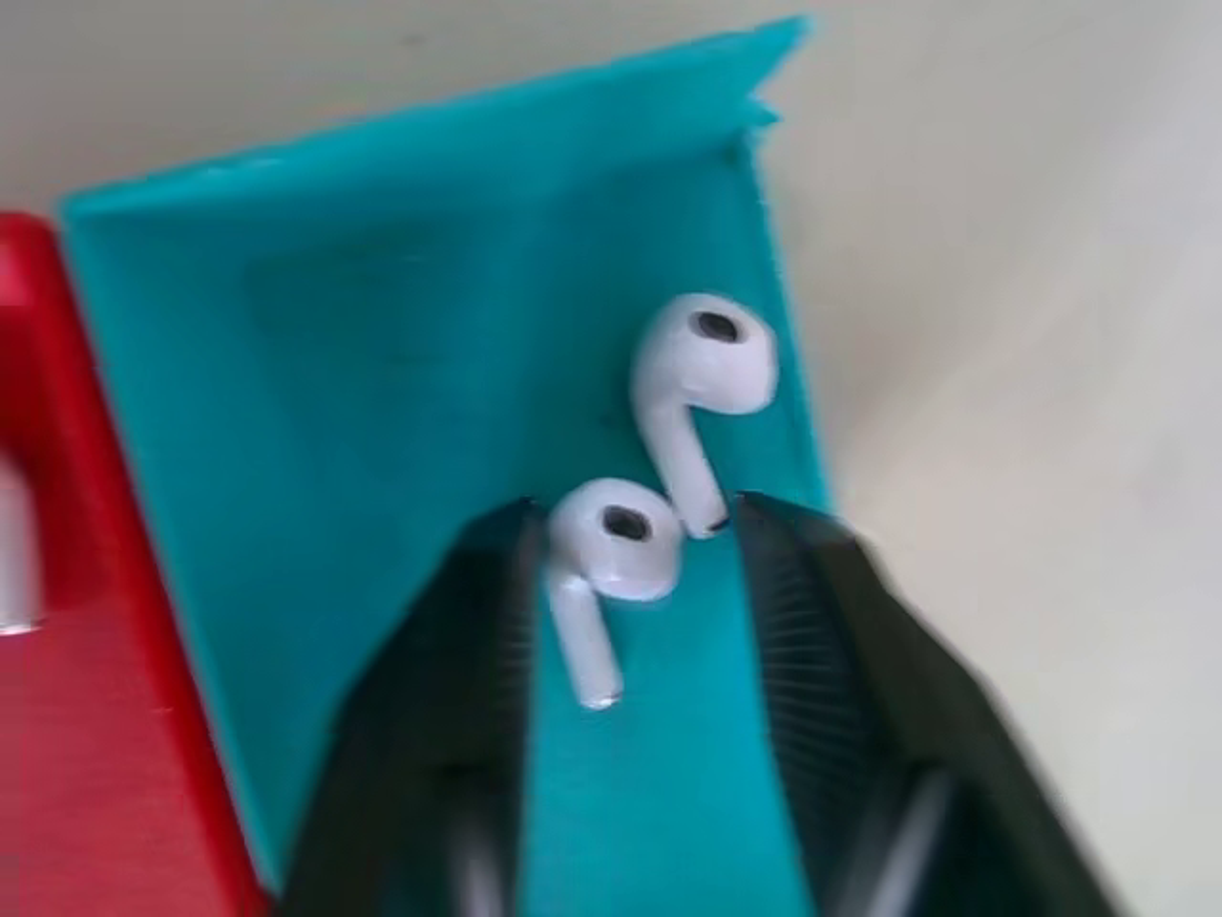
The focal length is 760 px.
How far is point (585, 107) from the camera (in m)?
0.074
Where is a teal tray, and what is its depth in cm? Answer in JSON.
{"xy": [516, 249], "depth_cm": 9.8}
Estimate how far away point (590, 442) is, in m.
0.104
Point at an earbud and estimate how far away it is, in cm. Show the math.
Position in the image: (707, 354)
Edge pixels: (664, 485), (732, 302)
Size in pixels = √((732 − 664)² + (485 − 302)²) = 195 px
Real size ≈ 2.6 cm
Depth = focal length × real size ÷ size in pixels = 760 × 2.6 ÷ 195 = 10.1 cm
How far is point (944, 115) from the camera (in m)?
0.105
